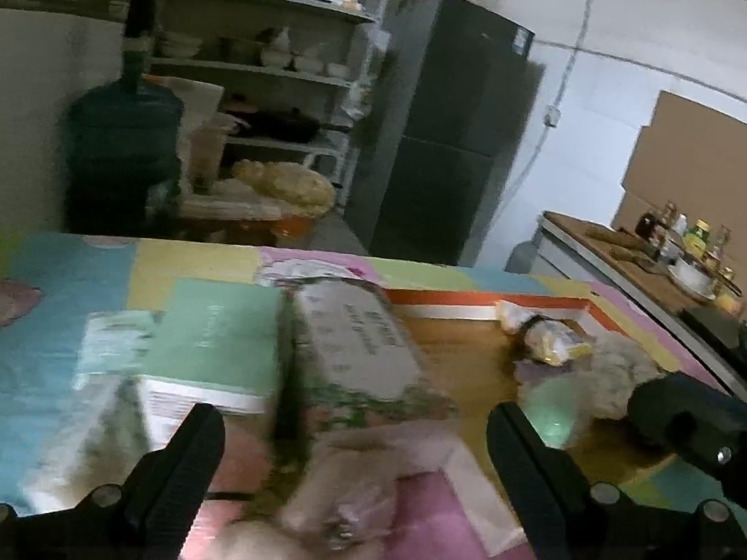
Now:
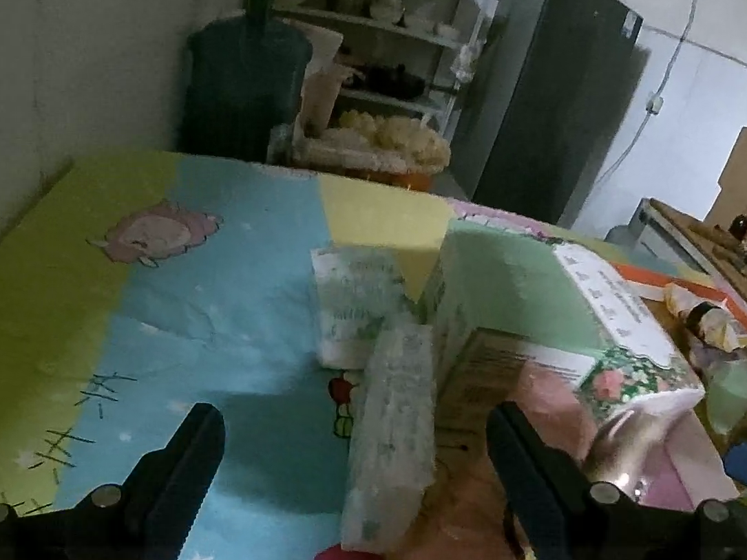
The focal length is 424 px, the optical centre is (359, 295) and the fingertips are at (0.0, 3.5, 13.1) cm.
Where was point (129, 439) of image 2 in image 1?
out of view
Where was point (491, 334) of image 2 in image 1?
[159, 381]
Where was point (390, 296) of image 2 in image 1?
[131, 350]
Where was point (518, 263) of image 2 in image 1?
[223, 312]
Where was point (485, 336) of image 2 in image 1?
[154, 382]
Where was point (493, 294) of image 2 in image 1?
[176, 345]
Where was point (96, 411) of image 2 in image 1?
out of view
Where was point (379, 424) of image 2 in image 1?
[45, 449]
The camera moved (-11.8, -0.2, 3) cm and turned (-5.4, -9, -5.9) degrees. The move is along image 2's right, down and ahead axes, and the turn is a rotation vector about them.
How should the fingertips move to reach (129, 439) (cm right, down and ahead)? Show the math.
Same point in image 1: out of view, so can't triangulate
Depth ≈ 15.1 cm
Right of the camera ≈ -9.6 cm
Down from the camera ≈ 6.0 cm
From the fingertips = (right, down, depth) − fingertips = (-9.6, 6.0, 15.1) − (0.0, 3.5, 13.1) = (-9.6, 2.5, 2.0) cm
Between the fingers? no
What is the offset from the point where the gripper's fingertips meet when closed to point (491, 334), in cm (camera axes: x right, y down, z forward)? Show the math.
Same point in image 1: (159, 381)
Lens distortion: too large to triangulate
Depth ≈ 15.6 cm
Right of the camera ≈ 5.1 cm
Down from the camera ≈ 1.5 cm
From the fingertips = (right, down, depth) − fingertips = (5.1, 1.5, 15.6) − (0.0, 3.5, 13.1) = (5.1, -2.0, 2.5) cm
Between the fingers? no
